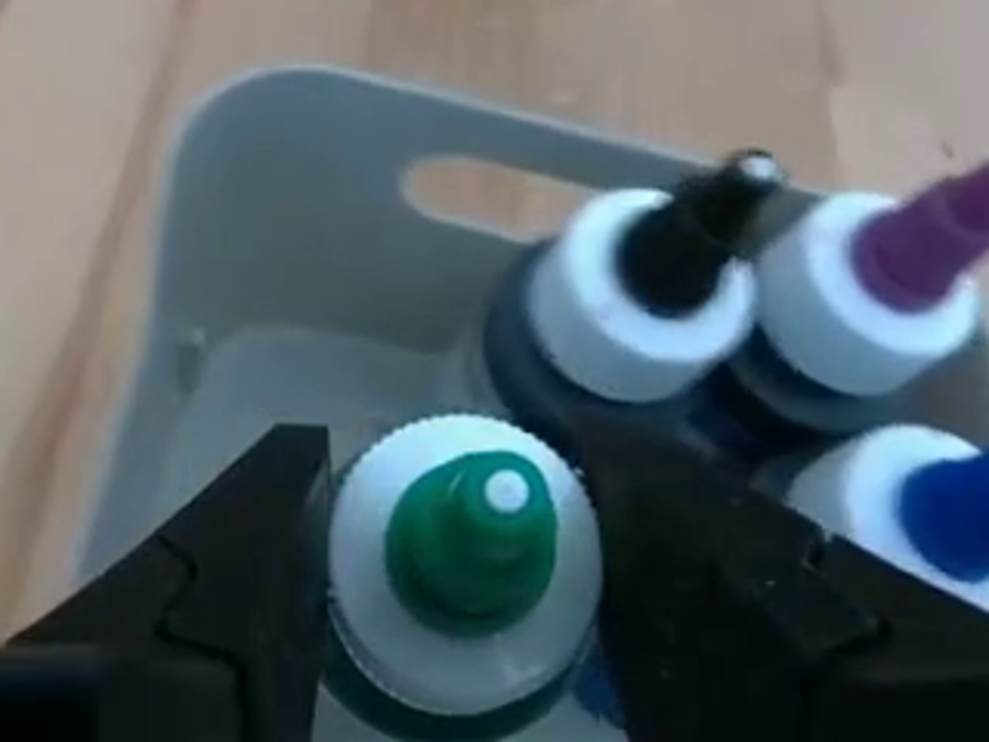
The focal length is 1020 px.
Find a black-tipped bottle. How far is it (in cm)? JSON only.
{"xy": [622, 307], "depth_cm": 12.9}
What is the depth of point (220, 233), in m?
0.18
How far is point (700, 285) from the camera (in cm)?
12.5
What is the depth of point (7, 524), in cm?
19.9
